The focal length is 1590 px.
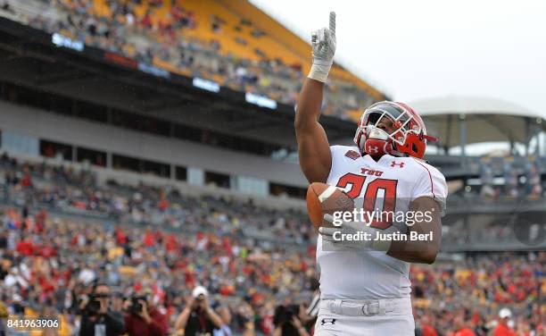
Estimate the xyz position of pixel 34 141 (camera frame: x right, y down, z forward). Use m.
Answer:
(-7.31, -0.81, 48.56)

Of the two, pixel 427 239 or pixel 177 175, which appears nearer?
pixel 427 239

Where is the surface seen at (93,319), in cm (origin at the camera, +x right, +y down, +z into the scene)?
(-165, 139, 1455)

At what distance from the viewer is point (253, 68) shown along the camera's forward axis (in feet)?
198

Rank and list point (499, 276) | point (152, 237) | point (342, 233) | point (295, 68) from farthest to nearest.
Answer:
1. point (295, 68)
2. point (499, 276)
3. point (152, 237)
4. point (342, 233)

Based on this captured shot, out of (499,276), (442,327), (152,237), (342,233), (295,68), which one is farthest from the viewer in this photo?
(295,68)

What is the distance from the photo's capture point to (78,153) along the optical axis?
169 feet

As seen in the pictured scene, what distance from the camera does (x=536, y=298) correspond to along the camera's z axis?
43.6m

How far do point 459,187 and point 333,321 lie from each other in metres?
69.3

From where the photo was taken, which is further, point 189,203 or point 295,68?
point 295,68

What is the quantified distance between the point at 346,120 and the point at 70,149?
13229mm

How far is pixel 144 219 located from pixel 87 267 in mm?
14647

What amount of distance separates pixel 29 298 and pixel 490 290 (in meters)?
24.4

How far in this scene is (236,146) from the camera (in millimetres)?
64312

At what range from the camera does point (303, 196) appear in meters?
71.2

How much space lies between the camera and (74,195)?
4253cm

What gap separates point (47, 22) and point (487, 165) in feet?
116

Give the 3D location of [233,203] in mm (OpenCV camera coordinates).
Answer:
(-1471, 1306, 58750)

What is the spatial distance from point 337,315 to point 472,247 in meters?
60.0

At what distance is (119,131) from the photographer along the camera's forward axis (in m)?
54.9

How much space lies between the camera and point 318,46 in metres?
6.46

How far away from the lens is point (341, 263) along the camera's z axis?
652cm

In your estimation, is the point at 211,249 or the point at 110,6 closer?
the point at 211,249
